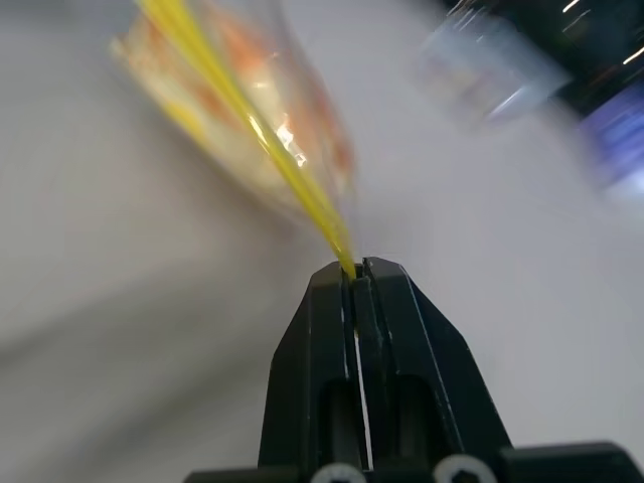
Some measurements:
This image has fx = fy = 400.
Query: Give the depth of pixel (428, 307) relative to the camera. (in cm)
Result: 7 centimeters
Query: Verify: pixel (628, 141) has smaller depth from the camera than pixel (277, 364). Reply YES or NO.
Result: NO
Query: I want to know how far pixel (154, 335) is from the camera. (in cm)
Result: 11 centimeters
Query: Depth-wise, pixel (133, 288) or pixel (325, 307): which comes first?
Result: Pixel (325, 307)
Query: Estimate the distance between the camera and pixel (86, 323). (in cm)
Result: 11 centimeters
Query: Could you tell me how far apart pixel (428, 307) and pixel (277, 364) really are, in cm?
Result: 3 centimeters
